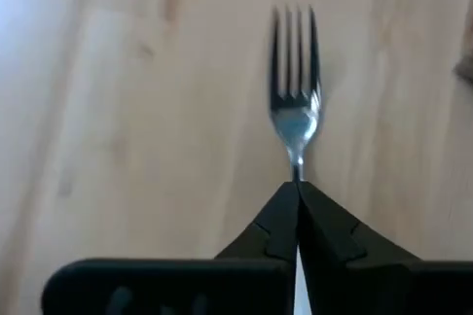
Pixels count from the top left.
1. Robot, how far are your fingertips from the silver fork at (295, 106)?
4.5 centimeters
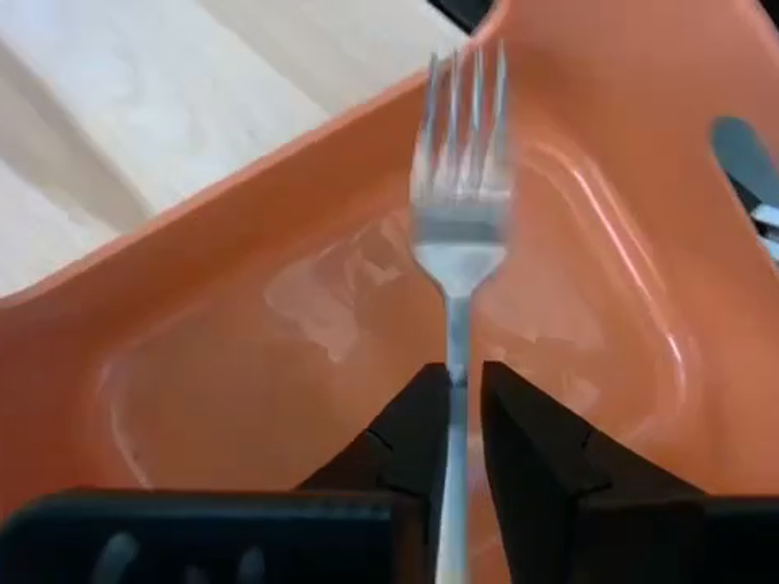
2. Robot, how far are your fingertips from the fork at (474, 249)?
2.9 centimeters
